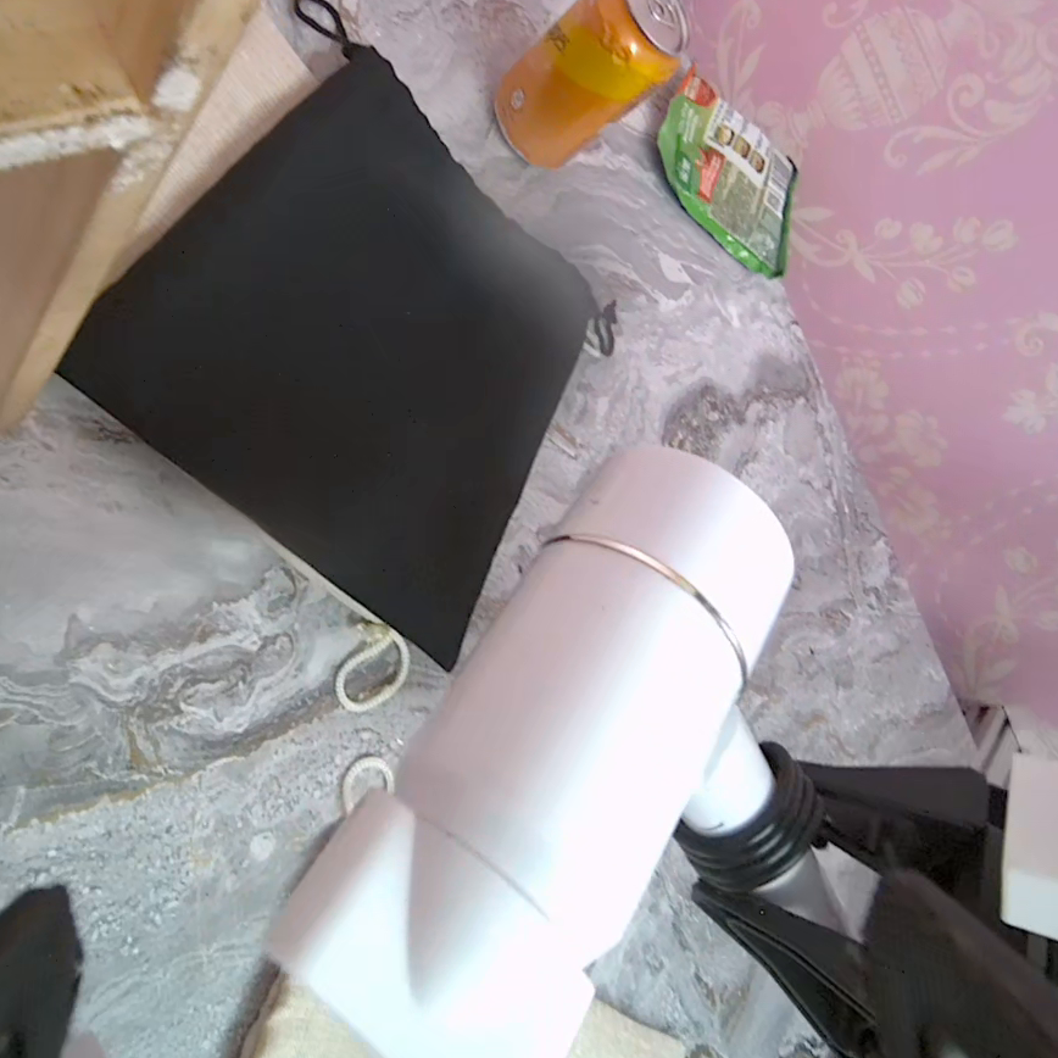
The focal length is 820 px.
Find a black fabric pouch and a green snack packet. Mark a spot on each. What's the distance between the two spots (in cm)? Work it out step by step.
Black fabric pouch: at (334, 347), depth ≈ 39.4 cm
Green snack packet: at (724, 170), depth ≈ 64.8 cm
Offset across the image ≈ 31.0 cm
Depth offset = 64.8 - 39.4 = 25.4 cm
Total distance = √(offset across the image² + depth offset²) = √(31.0² + 25.4²) = 40.1 cm
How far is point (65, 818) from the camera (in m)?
0.299
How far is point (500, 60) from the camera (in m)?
0.546
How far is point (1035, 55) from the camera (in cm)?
59.0
